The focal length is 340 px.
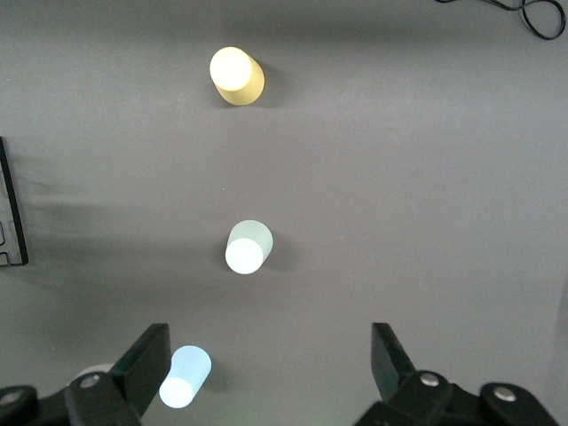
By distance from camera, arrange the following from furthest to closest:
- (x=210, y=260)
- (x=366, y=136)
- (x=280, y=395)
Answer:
(x=280, y=395), (x=210, y=260), (x=366, y=136)

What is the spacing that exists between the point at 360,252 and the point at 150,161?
1.272 ft

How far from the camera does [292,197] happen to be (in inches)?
22.75

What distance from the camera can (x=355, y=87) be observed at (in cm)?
54.2

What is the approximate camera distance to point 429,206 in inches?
22.65

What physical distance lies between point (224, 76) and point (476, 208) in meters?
0.453

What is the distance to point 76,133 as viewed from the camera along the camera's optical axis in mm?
566

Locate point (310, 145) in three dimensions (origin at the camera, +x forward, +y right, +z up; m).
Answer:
(0.560, 0.039, 0.113)

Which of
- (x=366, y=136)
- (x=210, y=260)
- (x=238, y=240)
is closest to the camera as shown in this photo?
(x=238, y=240)

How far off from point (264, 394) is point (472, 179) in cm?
54.0

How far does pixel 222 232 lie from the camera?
0.593 m

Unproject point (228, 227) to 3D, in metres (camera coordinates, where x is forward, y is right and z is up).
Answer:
(0.590, -0.099, -0.023)

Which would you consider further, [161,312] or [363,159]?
[161,312]

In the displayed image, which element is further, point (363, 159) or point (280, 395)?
point (280, 395)

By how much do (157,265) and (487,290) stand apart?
23.04 inches

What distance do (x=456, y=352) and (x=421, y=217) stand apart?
10.51 inches

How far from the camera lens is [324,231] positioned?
58.8 cm

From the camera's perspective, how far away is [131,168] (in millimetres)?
575

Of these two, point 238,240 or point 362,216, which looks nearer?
point 238,240

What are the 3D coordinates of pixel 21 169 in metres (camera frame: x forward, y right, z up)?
(0.581, -0.452, 0.077)

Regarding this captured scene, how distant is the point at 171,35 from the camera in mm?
534

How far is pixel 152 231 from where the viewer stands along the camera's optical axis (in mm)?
595

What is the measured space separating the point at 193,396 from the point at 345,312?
0.293 m
